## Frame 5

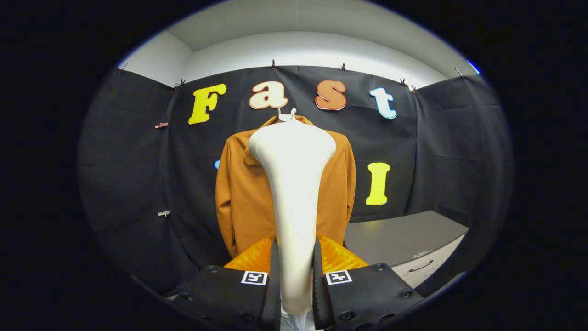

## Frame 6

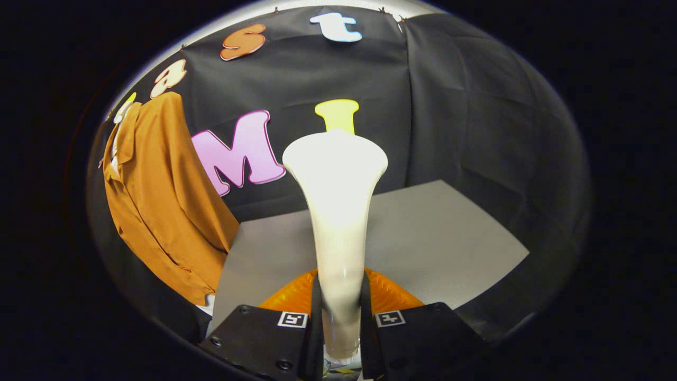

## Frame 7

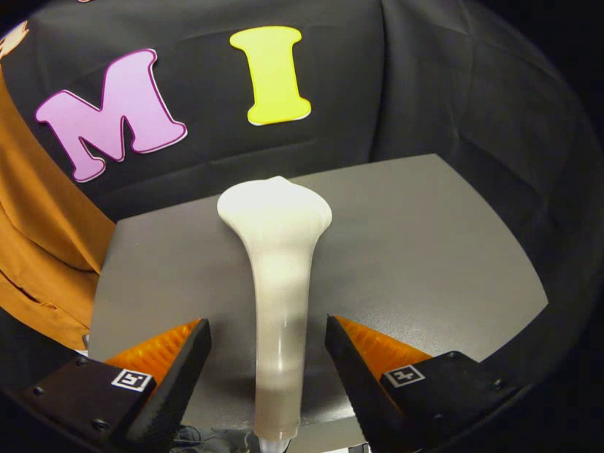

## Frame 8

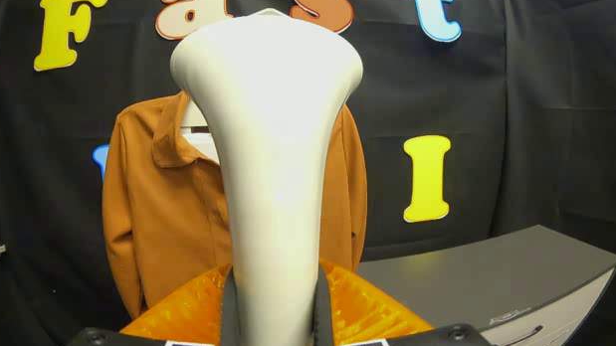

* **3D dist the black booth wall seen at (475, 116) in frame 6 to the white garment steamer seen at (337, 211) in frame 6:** 625 mm
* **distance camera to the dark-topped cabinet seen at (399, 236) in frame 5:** 372 mm
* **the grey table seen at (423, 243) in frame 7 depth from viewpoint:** 218 mm
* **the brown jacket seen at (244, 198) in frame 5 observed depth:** 408 mm
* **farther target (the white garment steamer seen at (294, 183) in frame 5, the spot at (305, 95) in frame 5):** the spot at (305, 95) in frame 5
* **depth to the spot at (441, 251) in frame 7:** 210 mm
